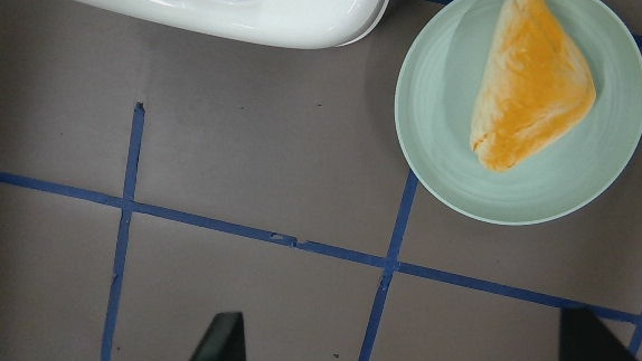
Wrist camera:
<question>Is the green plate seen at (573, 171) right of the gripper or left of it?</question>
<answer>Right</answer>
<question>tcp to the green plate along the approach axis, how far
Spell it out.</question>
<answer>Twenty-seven centimetres</answer>
